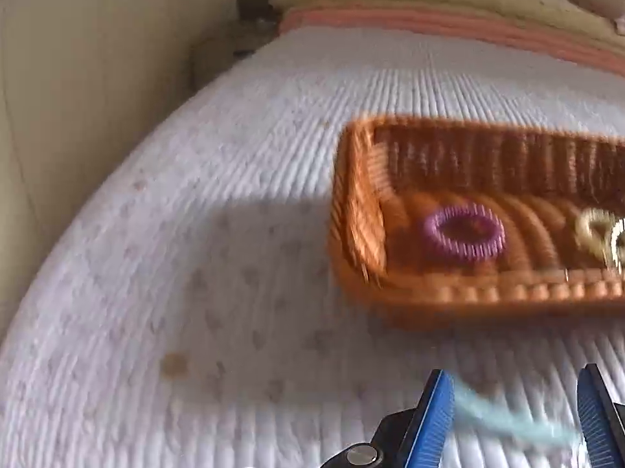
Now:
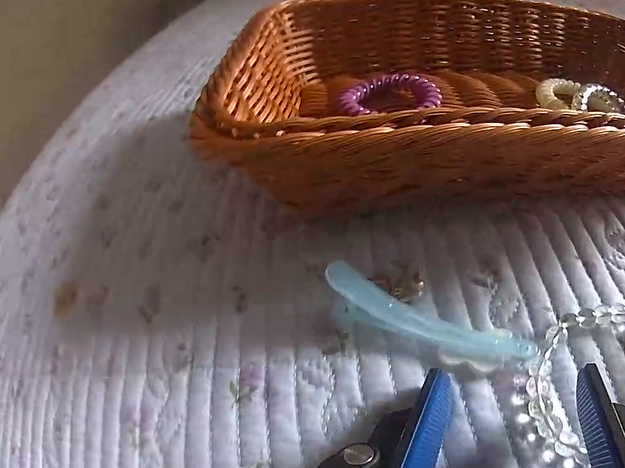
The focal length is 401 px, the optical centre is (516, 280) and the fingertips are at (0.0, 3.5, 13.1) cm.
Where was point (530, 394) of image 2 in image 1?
[573, 466]
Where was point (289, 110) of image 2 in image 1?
[378, 228]
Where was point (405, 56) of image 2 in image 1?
[466, 176]
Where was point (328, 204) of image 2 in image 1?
[427, 325]
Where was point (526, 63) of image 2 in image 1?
[565, 187]
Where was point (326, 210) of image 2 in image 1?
[424, 327]
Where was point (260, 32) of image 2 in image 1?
[355, 154]
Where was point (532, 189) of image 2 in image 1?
[574, 316]
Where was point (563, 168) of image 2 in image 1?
[598, 307]
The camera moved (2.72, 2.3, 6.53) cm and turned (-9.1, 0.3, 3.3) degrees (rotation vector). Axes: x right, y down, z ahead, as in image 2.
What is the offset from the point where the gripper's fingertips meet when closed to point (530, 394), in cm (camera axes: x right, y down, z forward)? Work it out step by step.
In image 1: (573, 466)
Lens distortion: too large to triangulate
Depth ≈ 13.3 cm
Right of the camera = (x - centre x) * depth / focal length = (530 - 516) * 13.3 / 401 = 0.5 cm
Down from the camera = (y - centre y) * depth / focal length = (394 - 280) * 13.3 / 401 = 3.8 cm
Offset = (right, down, depth) - fingertips = (0.5, 3.8, 13.3) - (0.0, 3.5, 13.1) = (0.5, 0.3, 0.2) cm
Would the fingertips close on that exact spot? yes
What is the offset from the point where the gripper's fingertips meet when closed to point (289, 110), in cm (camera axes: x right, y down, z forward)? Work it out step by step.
In image 1: (378, 228)
Lens distortion: too large to triangulate
Depth ≈ 17.3 cm
Right of the camera ≈ -12.0 cm
Down from the camera ≈ -9.0 cm
Offset = (right, down, depth) - fingertips = (-12.0, -9.0, 17.3) - (0.0, 3.5, 13.1) = (-12.0, -12.5, 4.2) cm
Would the fingertips close on that exact spot? no
